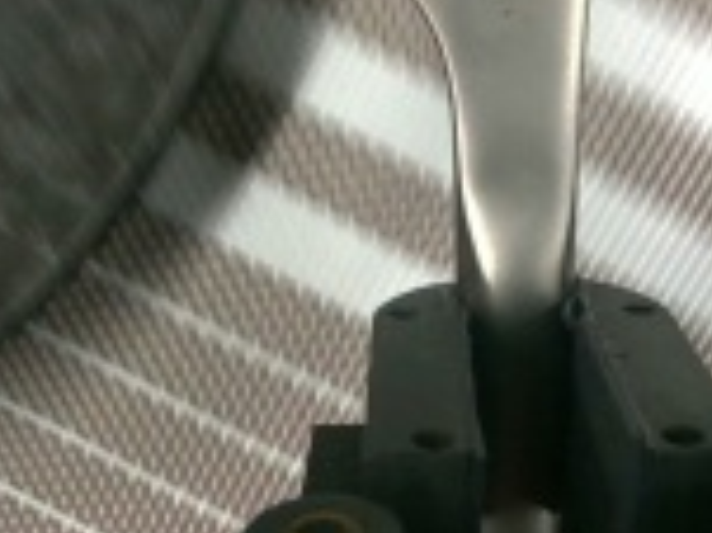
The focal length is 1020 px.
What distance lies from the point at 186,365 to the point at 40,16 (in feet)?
0.180

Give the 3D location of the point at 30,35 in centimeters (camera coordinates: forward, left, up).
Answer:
(14.6, 4.5, 3.2)

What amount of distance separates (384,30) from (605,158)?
0.037m

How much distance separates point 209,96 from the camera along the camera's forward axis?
0.501 feet

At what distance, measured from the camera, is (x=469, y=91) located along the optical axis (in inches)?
3.56

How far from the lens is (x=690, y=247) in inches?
5.83

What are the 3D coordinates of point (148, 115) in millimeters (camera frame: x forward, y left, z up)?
(138, 27, 20)

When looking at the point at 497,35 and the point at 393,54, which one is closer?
the point at 497,35

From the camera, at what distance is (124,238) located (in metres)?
0.158

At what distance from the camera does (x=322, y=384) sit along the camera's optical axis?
0.158 metres

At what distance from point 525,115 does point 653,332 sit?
2.3cm

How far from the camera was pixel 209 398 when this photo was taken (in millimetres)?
161

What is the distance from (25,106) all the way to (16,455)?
0.057m

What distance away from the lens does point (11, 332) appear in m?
0.149

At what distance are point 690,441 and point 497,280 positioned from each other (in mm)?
25

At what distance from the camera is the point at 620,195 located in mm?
148

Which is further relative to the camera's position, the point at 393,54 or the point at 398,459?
the point at 393,54

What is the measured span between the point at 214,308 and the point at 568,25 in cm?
8.4

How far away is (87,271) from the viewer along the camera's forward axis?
15.9cm

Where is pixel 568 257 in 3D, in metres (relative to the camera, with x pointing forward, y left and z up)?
(0.093, -0.020, 0.001)
